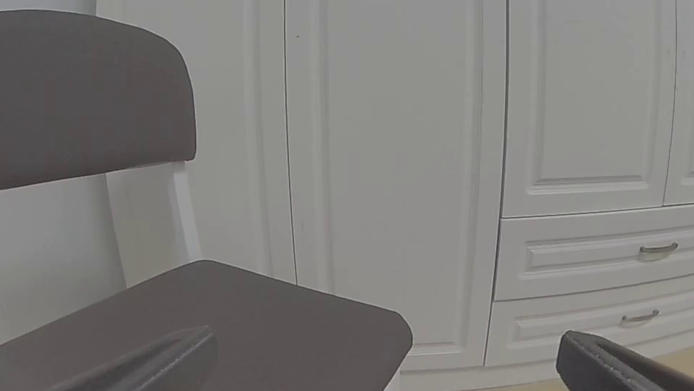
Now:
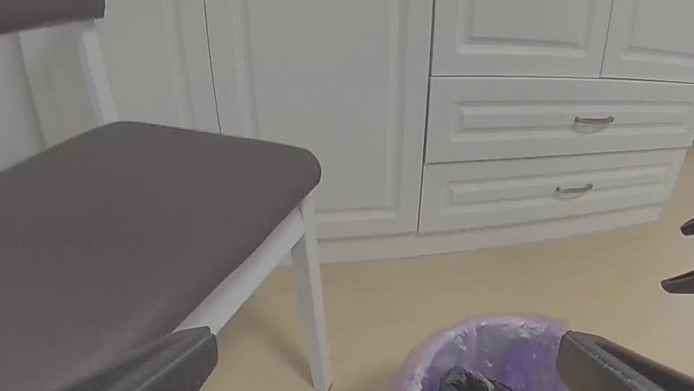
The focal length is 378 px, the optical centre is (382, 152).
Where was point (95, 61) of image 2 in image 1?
[183, 200]
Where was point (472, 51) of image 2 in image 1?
[540, 193]
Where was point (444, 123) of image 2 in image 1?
[513, 262]
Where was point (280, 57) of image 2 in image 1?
[358, 201]
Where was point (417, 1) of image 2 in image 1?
[489, 148]
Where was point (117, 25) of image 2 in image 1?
[202, 161]
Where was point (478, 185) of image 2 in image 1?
[545, 320]
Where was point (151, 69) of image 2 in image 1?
[232, 204]
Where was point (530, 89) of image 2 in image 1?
[596, 224]
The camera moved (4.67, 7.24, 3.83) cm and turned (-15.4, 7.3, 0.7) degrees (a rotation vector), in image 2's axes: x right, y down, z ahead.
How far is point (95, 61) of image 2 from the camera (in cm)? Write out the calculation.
Same point in image 1: (183, 200)
Lens distortion: too large to triangulate
Estimated depth ≈ 47.2 cm
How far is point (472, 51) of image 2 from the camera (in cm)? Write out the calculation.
Same point in image 1: (540, 193)
Lens distortion: too large to triangulate
Estimated depth ≈ 69.5 cm
